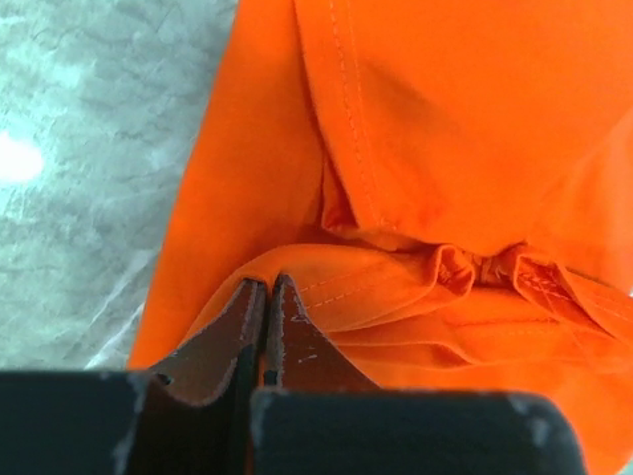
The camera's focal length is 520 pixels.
camera to point (550,413) distance pls
Roughly is fine. -> 34 mm
Along the viewing direction, how far away is point (255,349)? Roughly is fine. -> 94 mm
how far away is point (589,28) from the camera in this shot
Roughly is fine. -> 188 mm
Distance of point (303,61) from the lens? Roughly is fine. -> 166 mm
So is point (470,171) further from the camera than 400 mm, would you say? Write 1 for yes and 0 for no. -> 0
How far away from the viewer does point (292,244) sit? Roughly is fine. -> 194 mm
